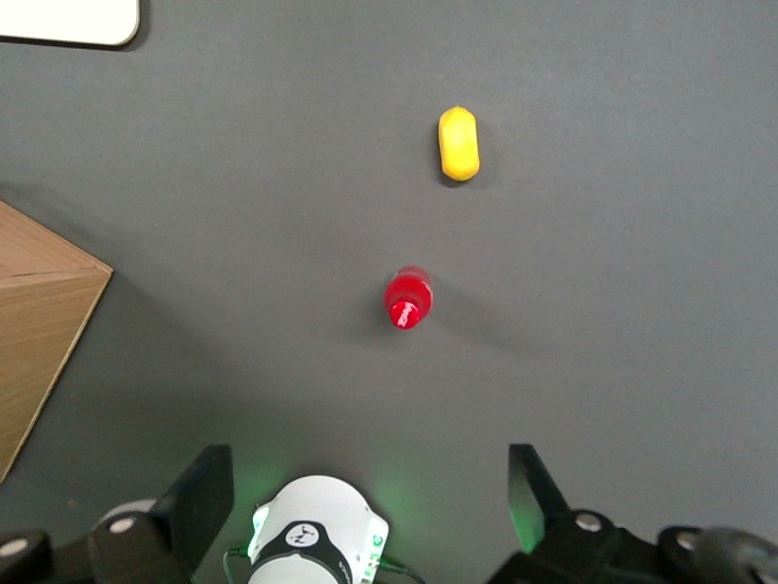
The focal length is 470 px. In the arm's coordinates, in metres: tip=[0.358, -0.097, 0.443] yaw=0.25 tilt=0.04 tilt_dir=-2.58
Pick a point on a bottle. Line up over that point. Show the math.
Bottle: at (409, 291)
Spot straight below the gripper: (398, 308)
Error right in the image ≈ 0.009 m
Error up in the image ≈ 0.010 m
Image right, in the arm's axes = (cos(yaw), sin(yaw)) = (cos(0.25), sin(0.25)) = (0.969, 0.247)
Image up, in the arm's axes = (-sin(yaw), cos(yaw)) = (-0.247, 0.969)
Move = error right × image right + error up × image up = 0.009 × (0.969, 0.247) + 0.010 × (-0.247, 0.969) = (0.006, 0.012) m
New position = tip + move = (0.358, -0.097) + (0.006, 0.012) = (0.364, -0.085) m
Distance to move = √(0.006² + 0.012²) = 0.013 m
Lined up already (within 0.02 m)? 0.013 < 0.02, so yes
